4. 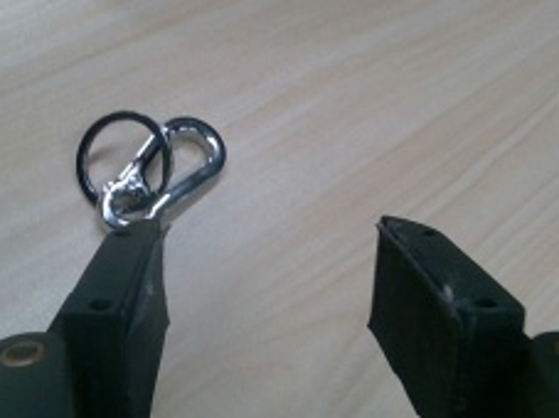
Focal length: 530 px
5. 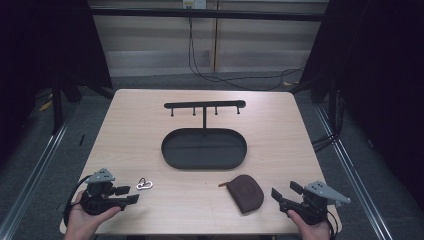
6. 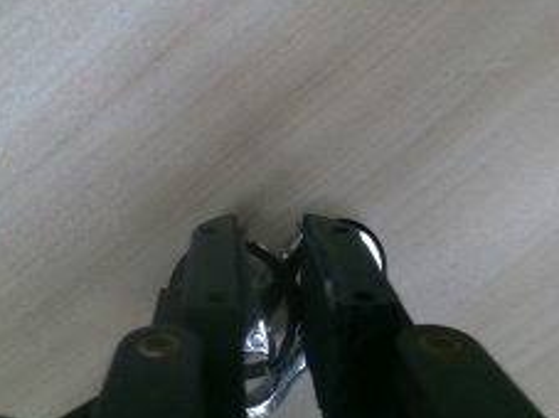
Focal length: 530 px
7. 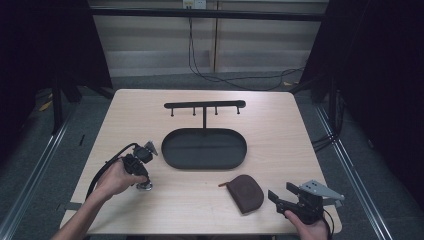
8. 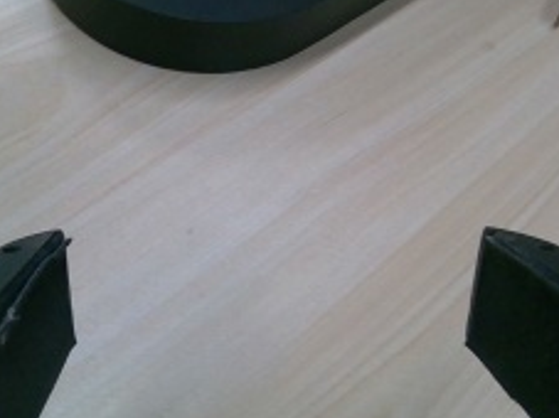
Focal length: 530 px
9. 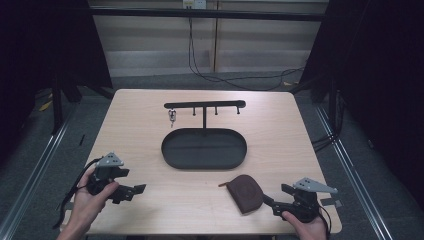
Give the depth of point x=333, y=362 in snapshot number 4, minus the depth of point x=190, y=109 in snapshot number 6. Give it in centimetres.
4.6
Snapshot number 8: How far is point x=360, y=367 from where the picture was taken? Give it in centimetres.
18.4
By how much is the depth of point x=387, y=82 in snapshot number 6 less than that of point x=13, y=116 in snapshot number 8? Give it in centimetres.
8.0
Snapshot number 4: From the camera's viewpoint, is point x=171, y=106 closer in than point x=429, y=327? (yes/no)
No
